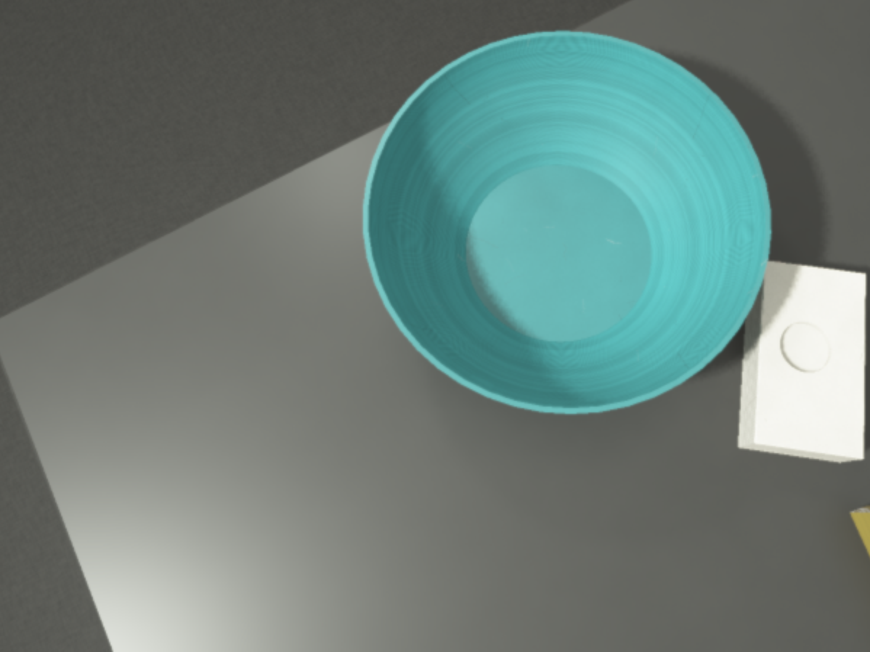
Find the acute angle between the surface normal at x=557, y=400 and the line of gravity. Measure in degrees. ~67°
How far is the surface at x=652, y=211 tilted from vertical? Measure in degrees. ~44°
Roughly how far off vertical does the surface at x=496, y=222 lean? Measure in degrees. ~90°
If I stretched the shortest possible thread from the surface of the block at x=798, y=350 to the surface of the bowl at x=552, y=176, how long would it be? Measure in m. ~0.02 m
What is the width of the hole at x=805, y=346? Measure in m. ~0.02 m
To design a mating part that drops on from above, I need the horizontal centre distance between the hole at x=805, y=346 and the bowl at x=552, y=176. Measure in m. ~0.10 m
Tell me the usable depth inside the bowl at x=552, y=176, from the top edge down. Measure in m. ~0.05 m
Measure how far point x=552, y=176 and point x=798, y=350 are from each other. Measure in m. ~0.12 m
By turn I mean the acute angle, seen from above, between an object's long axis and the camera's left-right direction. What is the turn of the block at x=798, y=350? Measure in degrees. ~80°
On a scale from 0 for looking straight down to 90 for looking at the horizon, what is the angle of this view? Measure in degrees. ~14°
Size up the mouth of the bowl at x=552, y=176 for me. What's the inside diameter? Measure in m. ~0.14 m
